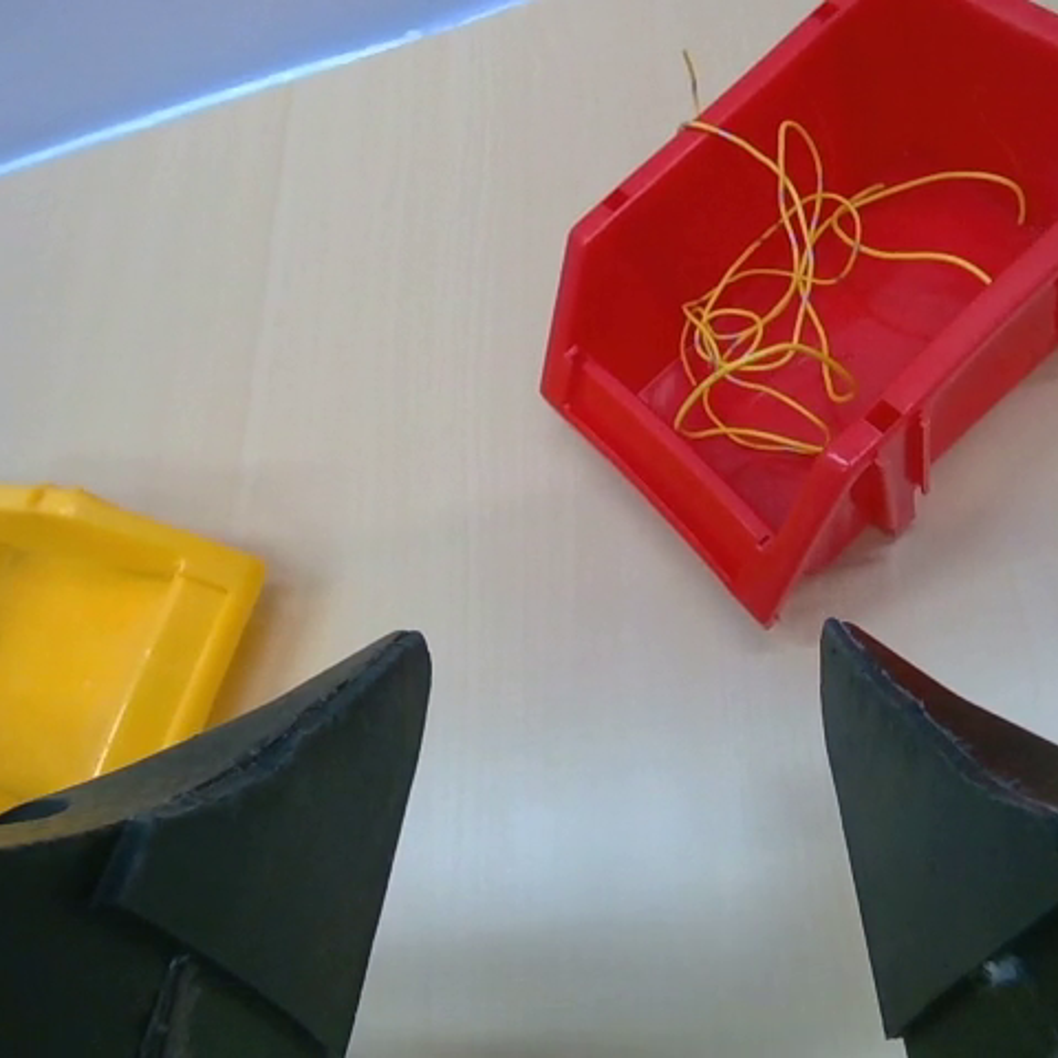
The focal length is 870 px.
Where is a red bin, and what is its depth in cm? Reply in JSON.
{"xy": [649, 452], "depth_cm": 27.7}
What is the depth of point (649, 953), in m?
0.263
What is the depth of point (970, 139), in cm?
29.2
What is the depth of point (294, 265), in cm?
41.5
